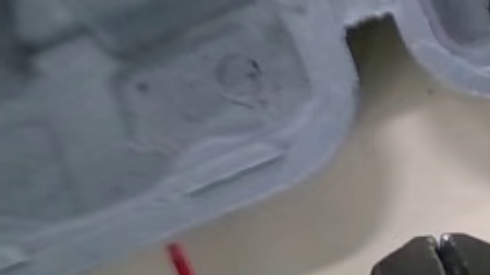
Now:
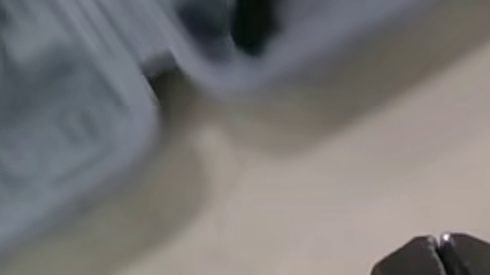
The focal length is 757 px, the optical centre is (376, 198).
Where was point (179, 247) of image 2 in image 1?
out of view
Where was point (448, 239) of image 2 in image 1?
on the gripper
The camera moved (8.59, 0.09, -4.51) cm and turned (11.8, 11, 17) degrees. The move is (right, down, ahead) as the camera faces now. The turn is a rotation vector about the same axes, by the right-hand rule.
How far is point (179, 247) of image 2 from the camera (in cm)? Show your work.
Match in image 1: out of view, so can't triangulate
Depth by eye ~ 18.1 cm
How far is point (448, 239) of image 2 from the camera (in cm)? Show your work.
Match in image 1: it moves with the camera, so can't triangulate
Depth by eye ~ 9.1 cm
